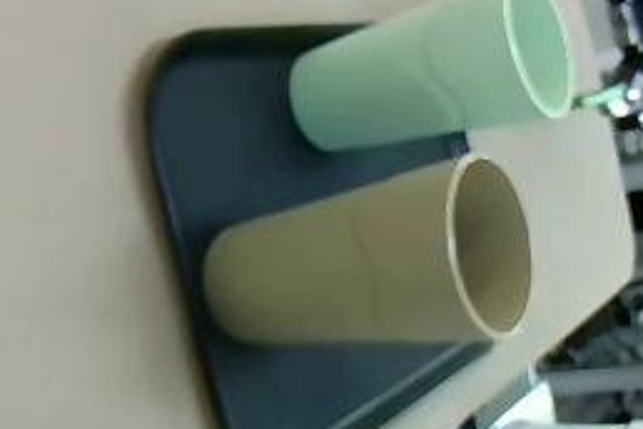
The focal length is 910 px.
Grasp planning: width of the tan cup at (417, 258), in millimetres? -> 71
